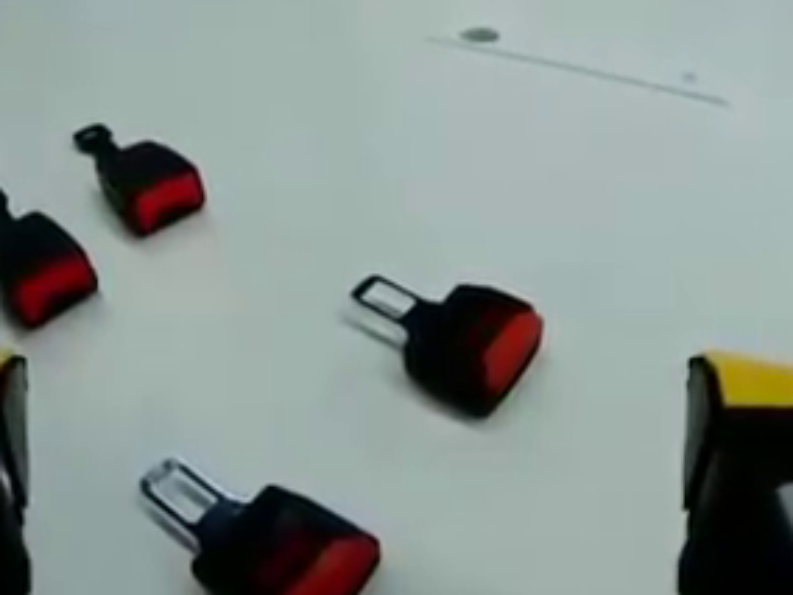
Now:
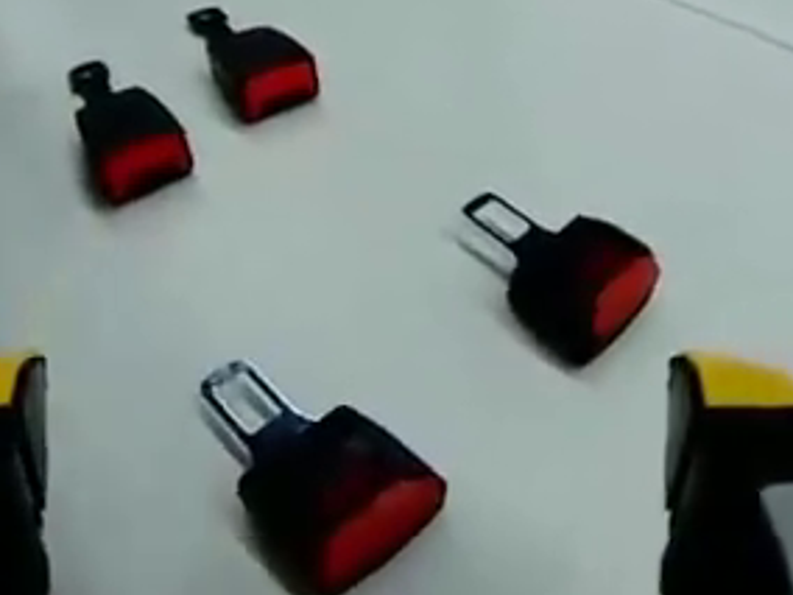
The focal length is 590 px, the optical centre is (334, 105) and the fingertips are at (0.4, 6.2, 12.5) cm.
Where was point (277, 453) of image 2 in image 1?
[221, 536]
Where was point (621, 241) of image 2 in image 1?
[500, 301]
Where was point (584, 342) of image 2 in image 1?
[481, 397]
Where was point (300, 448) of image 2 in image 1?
[239, 528]
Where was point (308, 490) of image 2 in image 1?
[253, 562]
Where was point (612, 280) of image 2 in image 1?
[497, 338]
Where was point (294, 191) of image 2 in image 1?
[194, 297]
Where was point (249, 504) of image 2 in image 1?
[205, 582]
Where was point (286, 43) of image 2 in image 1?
[170, 156]
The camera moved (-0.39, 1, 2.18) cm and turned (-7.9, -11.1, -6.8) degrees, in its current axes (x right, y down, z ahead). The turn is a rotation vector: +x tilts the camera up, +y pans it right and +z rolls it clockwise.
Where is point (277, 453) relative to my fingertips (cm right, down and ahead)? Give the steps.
Match in image 1: (221, 536)
Lens distortion: too large to triangulate
Depth by eye ≈ 15.3 cm
Right of the camera ≈ -1.7 cm
Down from the camera ≈ 10.4 cm
From the fingertips = (right, down, depth) - fingertips = (-1.7, 10.4, 15.3) - (0.4, 6.2, 12.5) = (-2.1, 4.2, 2.8) cm
Would the fingertips close on that exact spot? no
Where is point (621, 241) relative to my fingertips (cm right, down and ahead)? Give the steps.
Match in image 1: (500, 301)
Lens distortion: too large to triangulate
Depth by eye ≈ 20.4 cm
Right of the camera ≈ 11.0 cm
Down from the camera ≈ 5.2 cm
From the fingertips = (right, down, depth) - fingertips = (11.0, 5.2, 20.4) - (0.4, 6.2, 12.5) = (10.6, -1.0, 7.9) cm
Would the fingertips close on that exact spot? no
